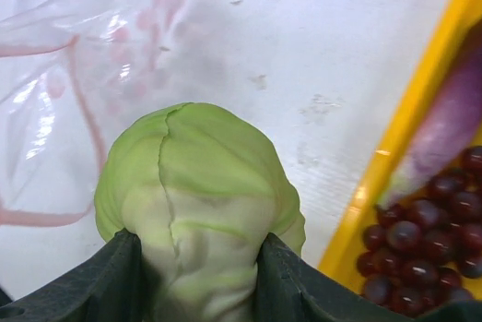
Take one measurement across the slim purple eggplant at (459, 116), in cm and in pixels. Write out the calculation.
Real span ≈ 3.2 cm
Edge pixels: (433, 102), (478, 126)
Span in pixels = √((478 − 433)² + (126 − 102)²) = 51 px
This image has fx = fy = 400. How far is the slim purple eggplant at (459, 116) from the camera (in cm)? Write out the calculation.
Distance = focal length × real span / span in pixels = 400 × 3.2 / 51 = 25.1 cm
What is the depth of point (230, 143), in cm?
13.6
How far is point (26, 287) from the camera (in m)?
0.476
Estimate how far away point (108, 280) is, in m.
0.093
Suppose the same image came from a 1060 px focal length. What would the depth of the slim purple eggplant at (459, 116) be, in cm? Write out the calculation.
Distance = focal length × real span / span in pixels = 1060 × 3.2 / 51 = 66.5 cm
